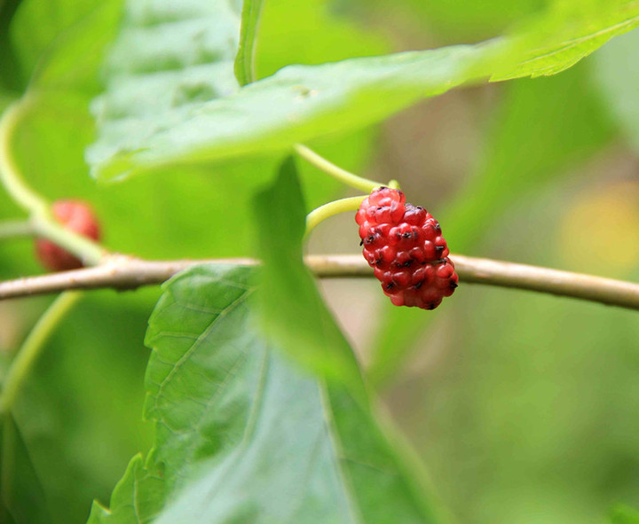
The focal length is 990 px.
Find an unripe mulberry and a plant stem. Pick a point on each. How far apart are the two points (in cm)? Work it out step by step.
Unripe mulberry: pixel (406, 250), depth: about 12.3 cm
Plant stem: pixel (336, 170), depth: about 13.5 cm
Gap in the image plane: about 1.4 cm
Depth gap = 13.5 - 12.3 = 1.2 cm
Total distance = sqrt(gap in the image plane^2 + depth gap^2) = sqrt(1.4^2 + 1.2^2) = 1.8 cm
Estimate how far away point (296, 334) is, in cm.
10.0
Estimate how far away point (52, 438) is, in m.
0.202
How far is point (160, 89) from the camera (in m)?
0.165
